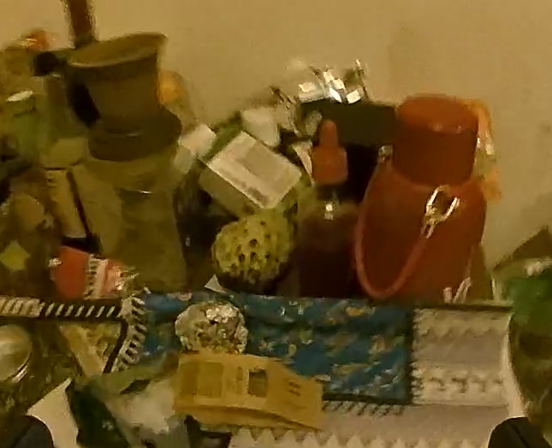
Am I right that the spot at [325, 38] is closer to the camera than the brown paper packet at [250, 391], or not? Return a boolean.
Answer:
False
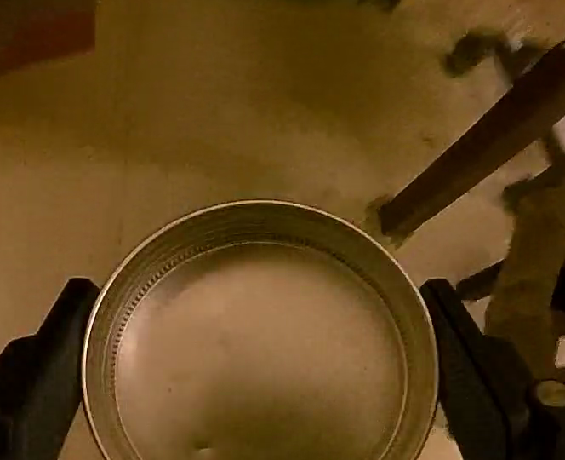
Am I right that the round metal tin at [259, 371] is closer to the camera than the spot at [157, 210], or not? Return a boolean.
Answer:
True
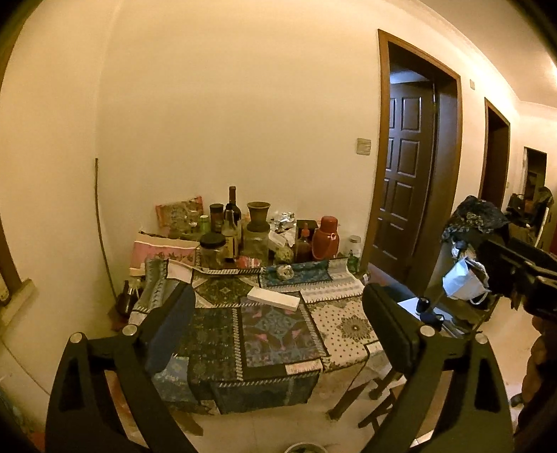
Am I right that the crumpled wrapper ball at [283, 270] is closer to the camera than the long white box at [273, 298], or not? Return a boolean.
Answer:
False
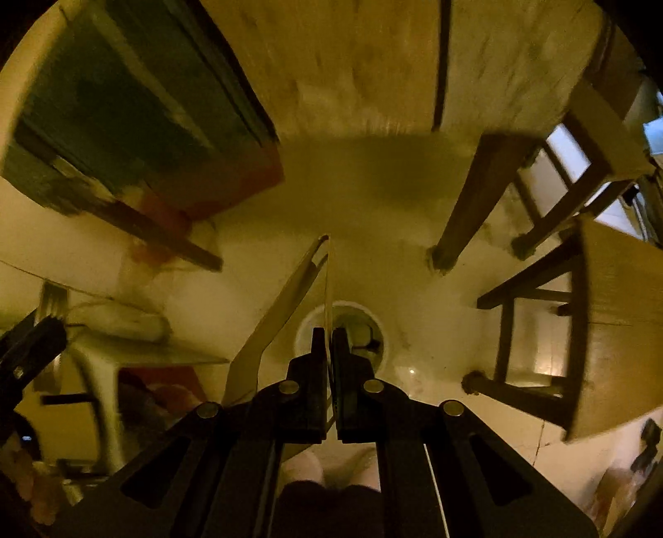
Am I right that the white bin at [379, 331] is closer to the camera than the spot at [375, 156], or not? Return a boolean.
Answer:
True
